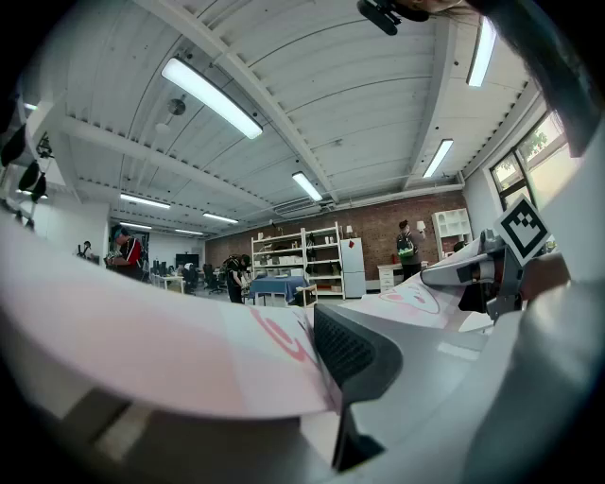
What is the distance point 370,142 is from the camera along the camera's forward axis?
1946mm

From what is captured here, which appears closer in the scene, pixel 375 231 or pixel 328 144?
pixel 328 144

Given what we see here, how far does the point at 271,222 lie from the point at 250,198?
1126mm

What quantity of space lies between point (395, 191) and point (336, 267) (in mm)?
2758

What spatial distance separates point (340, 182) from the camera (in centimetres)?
324.3

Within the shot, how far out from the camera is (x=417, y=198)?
3.29m

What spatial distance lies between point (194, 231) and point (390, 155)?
20.747 feet

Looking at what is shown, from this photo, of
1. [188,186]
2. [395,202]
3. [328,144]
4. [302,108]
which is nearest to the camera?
[302,108]

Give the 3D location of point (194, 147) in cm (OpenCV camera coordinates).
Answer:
(-168.7, -137.8, 164.7)

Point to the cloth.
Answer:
(190,351)

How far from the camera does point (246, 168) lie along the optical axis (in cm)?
242.7

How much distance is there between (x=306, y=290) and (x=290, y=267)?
6.874ft

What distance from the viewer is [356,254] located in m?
3.31

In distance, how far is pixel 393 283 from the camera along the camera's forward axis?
9.589 ft

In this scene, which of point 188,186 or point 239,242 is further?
point 239,242

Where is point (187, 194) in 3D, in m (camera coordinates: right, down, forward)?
(-2.867, -1.069, 2.852)

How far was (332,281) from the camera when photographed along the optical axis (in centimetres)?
379.5

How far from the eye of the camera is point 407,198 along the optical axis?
11.166 ft
